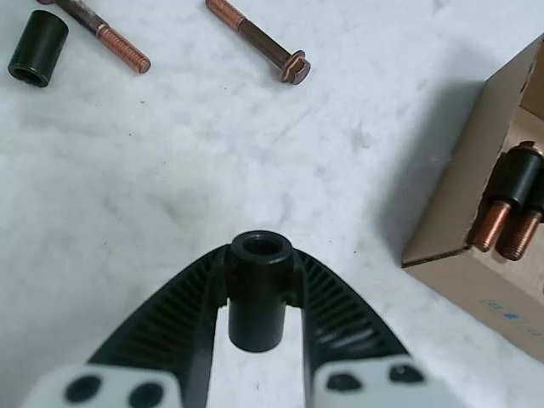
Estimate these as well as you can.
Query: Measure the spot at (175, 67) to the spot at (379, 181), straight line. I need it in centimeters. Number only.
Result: 12.6
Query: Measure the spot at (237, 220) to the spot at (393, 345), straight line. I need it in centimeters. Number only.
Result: 11.4
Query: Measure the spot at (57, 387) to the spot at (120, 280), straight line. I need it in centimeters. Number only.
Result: 10.5
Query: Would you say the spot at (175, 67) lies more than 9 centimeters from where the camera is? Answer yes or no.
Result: Yes.
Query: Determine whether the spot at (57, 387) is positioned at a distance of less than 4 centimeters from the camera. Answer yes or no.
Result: No.
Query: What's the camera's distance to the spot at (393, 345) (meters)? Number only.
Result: 0.087
